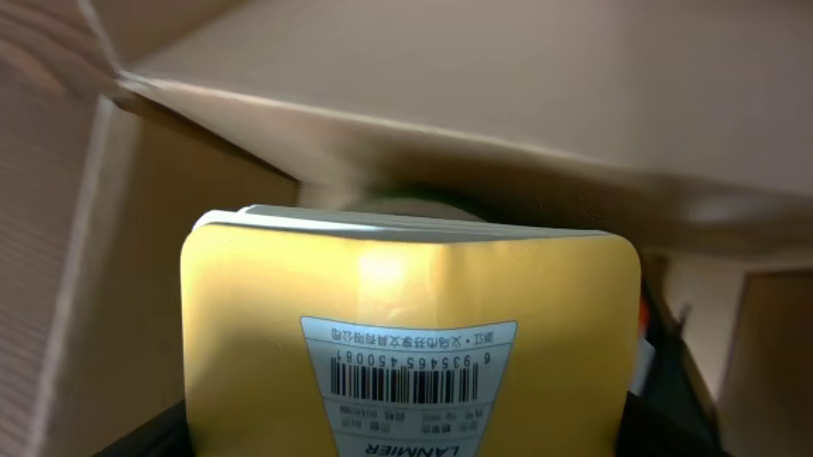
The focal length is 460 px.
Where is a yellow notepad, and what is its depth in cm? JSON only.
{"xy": [410, 343], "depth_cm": 6.7}
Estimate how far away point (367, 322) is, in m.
0.067
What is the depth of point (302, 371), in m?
0.071
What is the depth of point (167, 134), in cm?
14.2
